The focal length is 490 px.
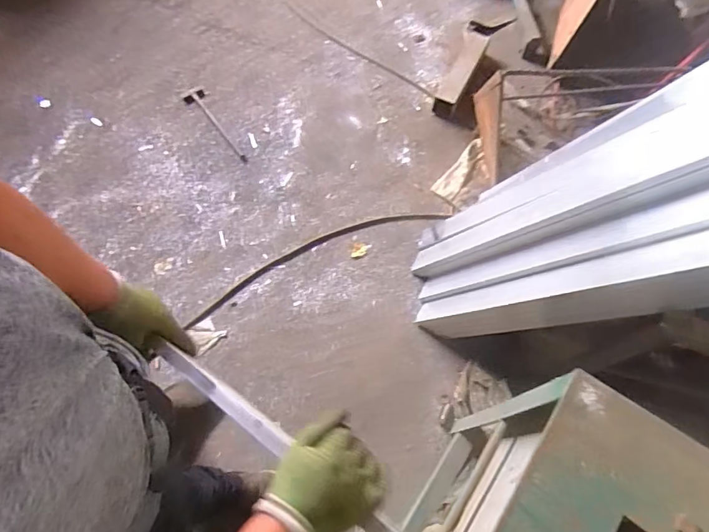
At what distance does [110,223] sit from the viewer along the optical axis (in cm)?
159.9

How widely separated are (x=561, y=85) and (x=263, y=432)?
151.9 cm

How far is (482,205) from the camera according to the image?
1352 millimetres

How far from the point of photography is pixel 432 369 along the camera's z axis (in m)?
1.414

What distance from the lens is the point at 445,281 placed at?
139.8 cm

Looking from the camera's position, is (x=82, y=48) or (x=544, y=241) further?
(x=82, y=48)

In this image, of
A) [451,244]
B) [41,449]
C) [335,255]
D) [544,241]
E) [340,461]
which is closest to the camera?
[41,449]

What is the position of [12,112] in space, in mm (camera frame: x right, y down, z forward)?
(-1239, -558, 1769)

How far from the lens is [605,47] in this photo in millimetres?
1613

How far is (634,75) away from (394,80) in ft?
2.557

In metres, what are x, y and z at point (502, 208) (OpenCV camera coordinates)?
(0.374, -0.146, 1.237)

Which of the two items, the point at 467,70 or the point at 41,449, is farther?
the point at 467,70

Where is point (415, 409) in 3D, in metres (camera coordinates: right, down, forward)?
(0.171, 0.405, 1.373)

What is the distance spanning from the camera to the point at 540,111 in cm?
169.2

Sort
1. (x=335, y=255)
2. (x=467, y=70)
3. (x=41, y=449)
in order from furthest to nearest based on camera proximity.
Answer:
(x=467, y=70)
(x=335, y=255)
(x=41, y=449)

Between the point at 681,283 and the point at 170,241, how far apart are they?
4.519 feet

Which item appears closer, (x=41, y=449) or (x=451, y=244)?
(x=41, y=449)

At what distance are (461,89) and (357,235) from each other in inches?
24.80

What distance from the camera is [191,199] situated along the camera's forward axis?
1620 millimetres

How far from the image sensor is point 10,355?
0.313 meters

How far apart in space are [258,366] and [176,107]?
998 mm

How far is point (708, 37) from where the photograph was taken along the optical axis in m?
1.438

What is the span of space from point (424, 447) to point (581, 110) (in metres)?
1.195
